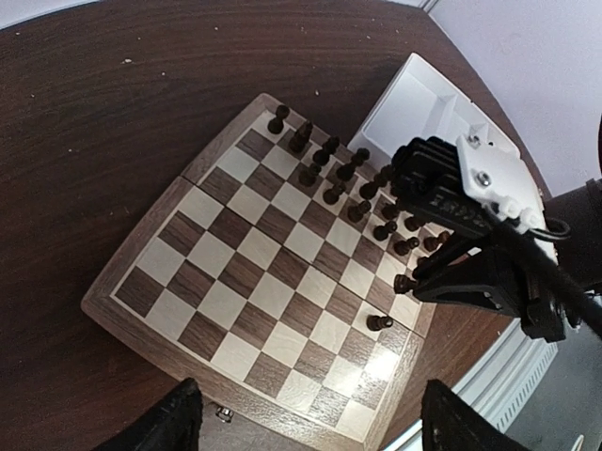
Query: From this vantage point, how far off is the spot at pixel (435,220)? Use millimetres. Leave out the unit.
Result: 132
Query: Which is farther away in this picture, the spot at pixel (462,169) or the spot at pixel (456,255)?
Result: spot at pixel (456,255)
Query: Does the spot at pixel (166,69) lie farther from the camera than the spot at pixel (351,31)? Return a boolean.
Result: false
